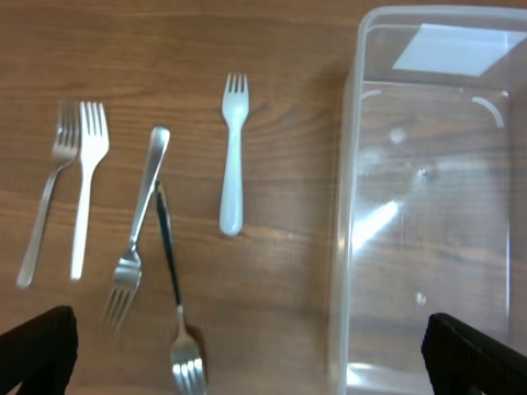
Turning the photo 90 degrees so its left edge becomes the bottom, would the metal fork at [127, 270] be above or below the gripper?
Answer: Below.
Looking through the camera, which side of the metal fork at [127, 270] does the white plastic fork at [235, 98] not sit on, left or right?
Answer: Left.
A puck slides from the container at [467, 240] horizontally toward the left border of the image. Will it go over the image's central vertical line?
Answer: Yes.
